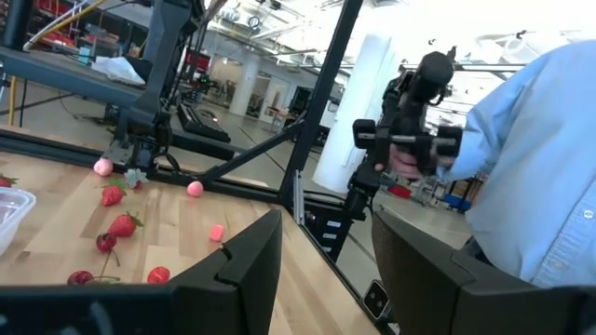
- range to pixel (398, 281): 8.4 centimeters
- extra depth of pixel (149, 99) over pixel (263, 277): 54.1 centimeters
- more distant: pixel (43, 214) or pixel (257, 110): Pixel (257, 110)
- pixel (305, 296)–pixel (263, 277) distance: 43.7 centimeters
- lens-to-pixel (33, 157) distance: 58.4 centimeters
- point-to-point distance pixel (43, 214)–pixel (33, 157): 23.2 centimeters
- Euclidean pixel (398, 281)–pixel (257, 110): 474.1 centimeters
